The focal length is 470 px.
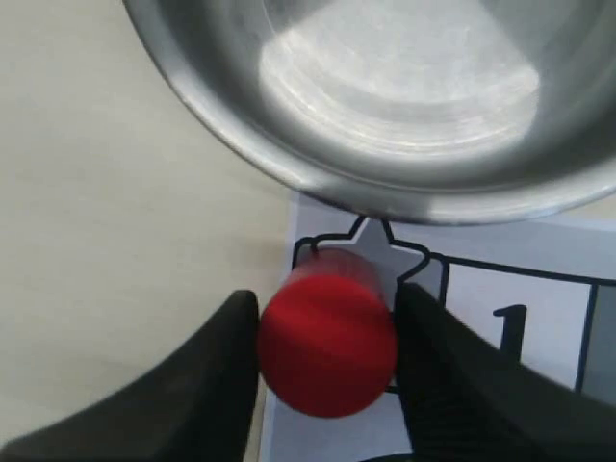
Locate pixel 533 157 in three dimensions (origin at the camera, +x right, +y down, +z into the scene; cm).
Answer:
(7.0, -1.7, 14.8)

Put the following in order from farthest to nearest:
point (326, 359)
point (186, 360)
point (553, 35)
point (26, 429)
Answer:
point (26, 429) > point (553, 35) > point (326, 359) > point (186, 360)

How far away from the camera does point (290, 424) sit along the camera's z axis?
0.168 metres

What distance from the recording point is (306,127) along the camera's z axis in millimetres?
162

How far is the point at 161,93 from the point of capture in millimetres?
168

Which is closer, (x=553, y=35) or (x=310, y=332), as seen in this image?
(x=310, y=332)

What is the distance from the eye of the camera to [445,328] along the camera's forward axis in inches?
3.58

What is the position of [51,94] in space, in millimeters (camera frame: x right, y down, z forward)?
(-92, -42, 172)

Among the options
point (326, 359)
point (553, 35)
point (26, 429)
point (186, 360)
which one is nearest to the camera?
point (186, 360)

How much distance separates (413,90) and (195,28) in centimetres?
7.3

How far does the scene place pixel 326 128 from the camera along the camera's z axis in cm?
16.2

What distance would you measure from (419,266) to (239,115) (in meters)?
0.080

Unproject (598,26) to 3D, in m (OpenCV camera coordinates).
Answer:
(0.094, -0.060, 0.154)

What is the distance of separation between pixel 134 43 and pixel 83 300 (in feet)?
0.308

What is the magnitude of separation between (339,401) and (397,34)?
11.8cm

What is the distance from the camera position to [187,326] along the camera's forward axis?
6.72 inches

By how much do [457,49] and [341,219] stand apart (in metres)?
0.069

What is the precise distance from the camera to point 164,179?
0.169 m

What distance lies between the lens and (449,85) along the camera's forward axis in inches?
6.30

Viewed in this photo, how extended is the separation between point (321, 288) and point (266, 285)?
0.201ft

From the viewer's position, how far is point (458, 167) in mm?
156

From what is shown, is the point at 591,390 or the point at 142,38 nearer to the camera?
the point at 142,38
